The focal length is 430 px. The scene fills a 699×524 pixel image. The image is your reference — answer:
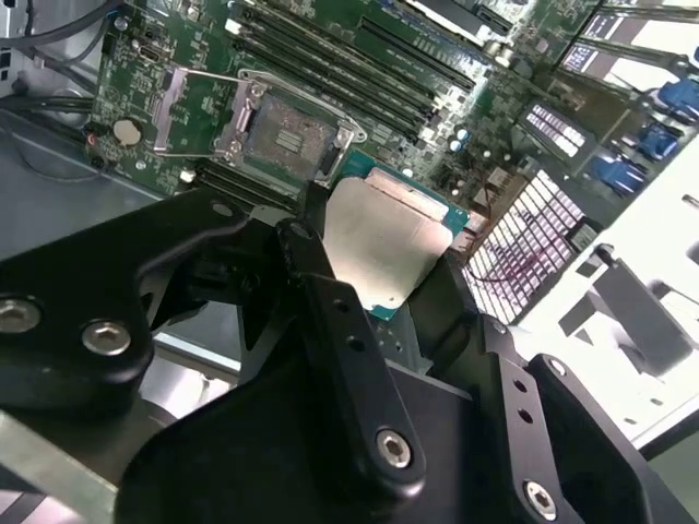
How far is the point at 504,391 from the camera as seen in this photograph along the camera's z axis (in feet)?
0.291

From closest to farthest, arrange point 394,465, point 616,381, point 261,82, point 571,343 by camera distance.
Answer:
1. point 394,465
2. point 261,82
3. point 571,343
4. point 616,381

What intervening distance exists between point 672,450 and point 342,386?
229.3 centimetres

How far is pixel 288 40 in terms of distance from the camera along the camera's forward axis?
0.962 feet

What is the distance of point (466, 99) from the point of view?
0.312 metres

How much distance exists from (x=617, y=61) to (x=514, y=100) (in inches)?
3.19

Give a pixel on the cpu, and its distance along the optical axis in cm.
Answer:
[382, 234], 14.3 cm

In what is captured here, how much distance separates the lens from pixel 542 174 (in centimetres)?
29.4

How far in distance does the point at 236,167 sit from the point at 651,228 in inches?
10.93

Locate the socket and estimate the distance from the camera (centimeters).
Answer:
(282,135), 32.7 centimeters

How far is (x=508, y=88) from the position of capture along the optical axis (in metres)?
0.307

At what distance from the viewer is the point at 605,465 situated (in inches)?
3.52

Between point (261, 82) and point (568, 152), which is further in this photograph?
point (261, 82)

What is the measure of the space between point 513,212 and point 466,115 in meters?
0.080

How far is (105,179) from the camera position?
0.343m

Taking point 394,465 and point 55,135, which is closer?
point 394,465

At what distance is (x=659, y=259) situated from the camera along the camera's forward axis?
0.389 m

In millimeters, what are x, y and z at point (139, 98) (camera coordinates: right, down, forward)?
(-156, -119, 320)

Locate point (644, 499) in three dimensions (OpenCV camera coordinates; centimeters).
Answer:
(5.6, 4.5, 8.0)
